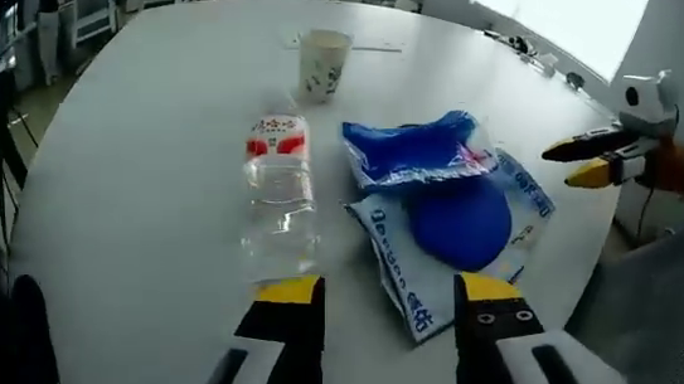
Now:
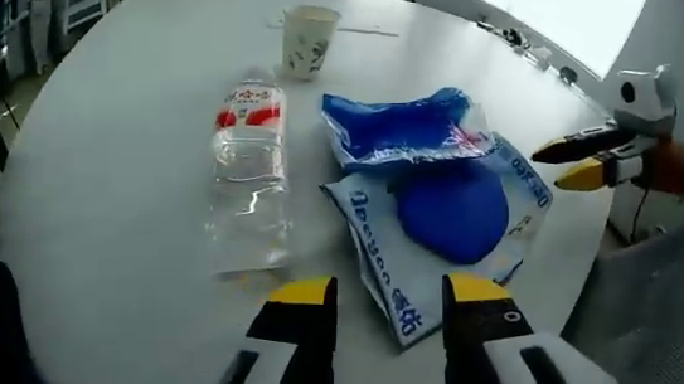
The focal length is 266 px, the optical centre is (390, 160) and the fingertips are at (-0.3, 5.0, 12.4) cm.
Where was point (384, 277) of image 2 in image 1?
[400, 282]
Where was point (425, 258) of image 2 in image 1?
[435, 266]
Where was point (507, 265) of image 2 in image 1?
[509, 271]
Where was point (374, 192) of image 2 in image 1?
[390, 209]
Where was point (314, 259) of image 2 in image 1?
[337, 268]
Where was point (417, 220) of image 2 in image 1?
[429, 233]
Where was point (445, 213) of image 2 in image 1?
[453, 226]
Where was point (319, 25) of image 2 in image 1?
[333, 52]
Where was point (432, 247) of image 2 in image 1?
[442, 256]
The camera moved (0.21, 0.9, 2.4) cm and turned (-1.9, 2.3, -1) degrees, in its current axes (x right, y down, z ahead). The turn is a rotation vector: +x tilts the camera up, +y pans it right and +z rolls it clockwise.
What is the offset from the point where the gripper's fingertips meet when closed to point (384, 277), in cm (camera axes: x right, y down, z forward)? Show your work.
Same point in image 1: (400, 282)
Lens distortion: small
Without the rotation = (400, 282) rotated by (1.9, -2.3, 1) degrees = (387, 271)
Parallax in y = 271 - 277 = -6 px, too small to triangulate
Estimated depth ≈ 13.8 cm
Right of the camera ≈ -0.3 cm
Down from the camera ≈ 6.5 cm
From the fingertips = (right, down, depth) - fingertips = (-0.3, 6.5, 13.8) - (-0.3, 5.0, 12.4) = (0.0, 1.5, 1.4) cm
If I closed now, would that point be between the fingertips? maybe
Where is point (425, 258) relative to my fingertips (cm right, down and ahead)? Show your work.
Same point in image 1: (435, 266)
Lens distortion: small
Without the rotation = (435, 266) rotated by (1.9, -2.3, 1) degrees = (422, 256)
Parallax in x = 422 - 425 = -3 px, too small to triangulate
Estimated depth ≈ 16.3 cm
Right of the camera ≈ 2.3 cm
Down from the camera ≈ 6.3 cm
From the fingertips = (right, down, depth) - fingertips = (2.3, 6.3, 16.3) - (-0.3, 5.0, 12.4) = (2.6, 1.3, 3.9) cm
If I closed now, would that point be between the fingertips? no
